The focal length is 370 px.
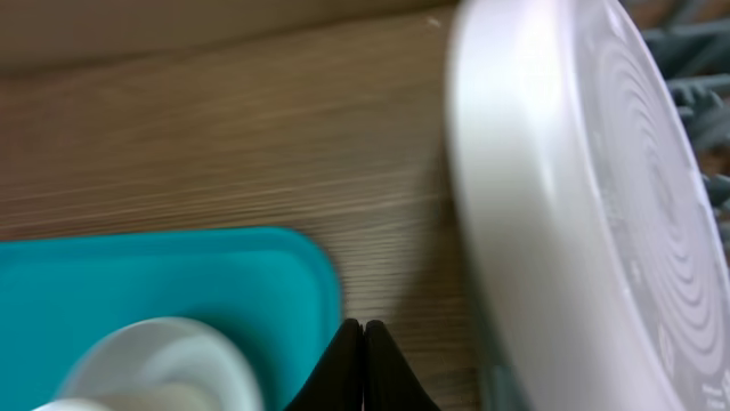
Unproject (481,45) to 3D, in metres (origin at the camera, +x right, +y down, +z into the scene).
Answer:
(0.033, -0.044, 0.101)

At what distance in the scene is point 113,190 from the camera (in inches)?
11.92

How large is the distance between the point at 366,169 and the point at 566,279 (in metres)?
0.20

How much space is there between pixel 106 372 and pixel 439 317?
0.21m

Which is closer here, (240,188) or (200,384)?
(200,384)

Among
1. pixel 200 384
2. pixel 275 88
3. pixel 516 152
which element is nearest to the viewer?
pixel 516 152

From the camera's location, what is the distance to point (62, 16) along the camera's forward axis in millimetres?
282

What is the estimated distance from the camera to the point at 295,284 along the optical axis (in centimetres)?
25.4

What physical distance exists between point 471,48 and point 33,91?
0.42 m

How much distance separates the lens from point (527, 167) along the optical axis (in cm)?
8.8

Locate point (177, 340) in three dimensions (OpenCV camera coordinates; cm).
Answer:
(-12.0, 8.9, 23.9)

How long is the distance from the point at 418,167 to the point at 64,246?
0.28m

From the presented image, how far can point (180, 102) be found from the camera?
1.033 feet

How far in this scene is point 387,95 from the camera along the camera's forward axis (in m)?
0.28

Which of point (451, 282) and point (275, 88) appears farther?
point (275, 88)

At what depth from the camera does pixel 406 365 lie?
0.227 ft

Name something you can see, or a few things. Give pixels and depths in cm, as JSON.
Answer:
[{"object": "plate", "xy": [572, 195], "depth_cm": 8.3}]

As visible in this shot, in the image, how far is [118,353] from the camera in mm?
226
